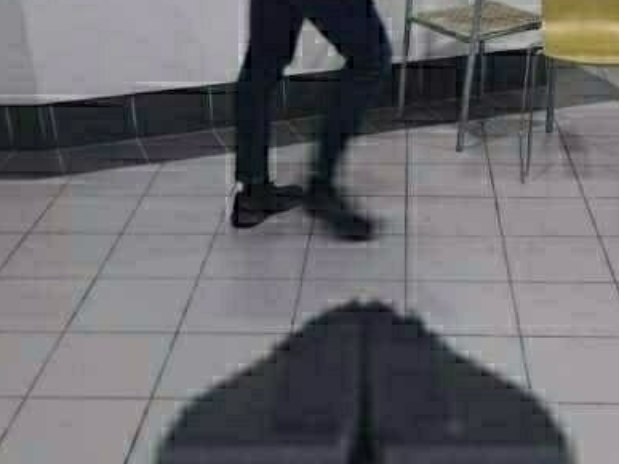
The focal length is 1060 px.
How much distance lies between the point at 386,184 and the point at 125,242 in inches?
30.78

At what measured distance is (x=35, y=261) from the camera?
2830 mm

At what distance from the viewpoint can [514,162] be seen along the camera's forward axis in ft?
10.699

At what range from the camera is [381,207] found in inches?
118.79

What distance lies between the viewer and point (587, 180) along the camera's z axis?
313.2cm

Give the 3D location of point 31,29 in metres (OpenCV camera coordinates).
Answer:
(-0.839, -0.611, 3.312)

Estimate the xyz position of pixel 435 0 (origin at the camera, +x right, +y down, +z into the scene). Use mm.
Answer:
(426, -781, 3613)

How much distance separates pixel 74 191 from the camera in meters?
3.204

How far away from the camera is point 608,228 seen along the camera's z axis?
2.838 meters

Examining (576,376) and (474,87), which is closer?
(576,376)

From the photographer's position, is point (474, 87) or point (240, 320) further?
point (474, 87)

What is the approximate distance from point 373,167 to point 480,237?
0.564m

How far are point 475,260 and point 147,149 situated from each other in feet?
4.109

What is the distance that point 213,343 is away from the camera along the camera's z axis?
2.424 metres

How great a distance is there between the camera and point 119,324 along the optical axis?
2.527m

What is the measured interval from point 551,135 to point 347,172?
2.343 feet

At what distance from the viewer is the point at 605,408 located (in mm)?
2113

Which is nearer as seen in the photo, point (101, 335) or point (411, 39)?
point (101, 335)

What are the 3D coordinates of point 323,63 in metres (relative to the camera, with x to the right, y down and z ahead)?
(0.048, -0.566, 3.598)

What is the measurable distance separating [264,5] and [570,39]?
1.007 m

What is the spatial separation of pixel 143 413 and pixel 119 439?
0.295 feet
